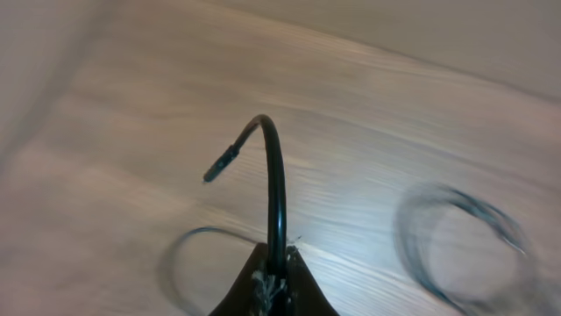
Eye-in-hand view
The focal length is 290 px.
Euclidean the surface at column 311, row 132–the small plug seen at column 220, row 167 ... 16.0cm
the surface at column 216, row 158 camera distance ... 46.1cm
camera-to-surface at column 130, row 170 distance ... 45.4cm
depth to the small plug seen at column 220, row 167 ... 45.1cm
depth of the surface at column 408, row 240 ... 42.4cm
